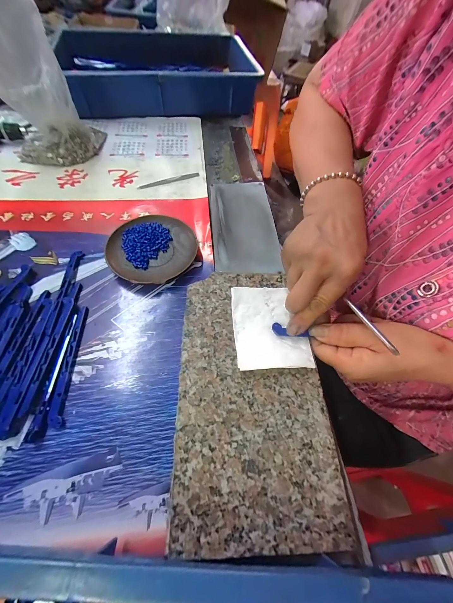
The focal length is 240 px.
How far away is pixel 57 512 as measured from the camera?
0.184m

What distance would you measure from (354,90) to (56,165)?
1.487ft

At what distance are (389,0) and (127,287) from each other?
1.191 ft

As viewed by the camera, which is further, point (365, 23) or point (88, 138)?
point (88, 138)

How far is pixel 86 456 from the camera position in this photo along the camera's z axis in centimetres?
20.3

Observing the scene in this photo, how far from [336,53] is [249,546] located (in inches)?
18.20

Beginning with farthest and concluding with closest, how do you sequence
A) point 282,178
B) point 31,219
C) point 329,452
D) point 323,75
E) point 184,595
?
1. point 282,178
2. point 31,219
3. point 323,75
4. point 329,452
5. point 184,595

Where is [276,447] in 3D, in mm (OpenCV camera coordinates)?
(41, 121, 195)

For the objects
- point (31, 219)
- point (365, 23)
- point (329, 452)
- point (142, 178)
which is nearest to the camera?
point (329, 452)

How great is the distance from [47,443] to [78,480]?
43mm

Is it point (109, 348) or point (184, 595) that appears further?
point (109, 348)

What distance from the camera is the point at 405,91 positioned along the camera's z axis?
19.0 cm

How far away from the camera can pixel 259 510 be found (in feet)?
0.571

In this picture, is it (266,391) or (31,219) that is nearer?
(266,391)

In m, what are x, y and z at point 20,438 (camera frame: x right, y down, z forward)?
(-0.181, 0.121, 0.207)

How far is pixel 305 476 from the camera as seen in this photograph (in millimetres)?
186

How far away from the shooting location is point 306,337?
9.62 inches

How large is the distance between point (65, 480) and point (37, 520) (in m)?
0.027

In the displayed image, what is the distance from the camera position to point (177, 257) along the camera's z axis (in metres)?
0.313

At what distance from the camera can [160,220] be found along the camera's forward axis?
0.336 meters

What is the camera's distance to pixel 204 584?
0.387 feet

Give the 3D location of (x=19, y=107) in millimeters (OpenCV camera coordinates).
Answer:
(-305, -287, 348)

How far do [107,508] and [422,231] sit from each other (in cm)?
34.8
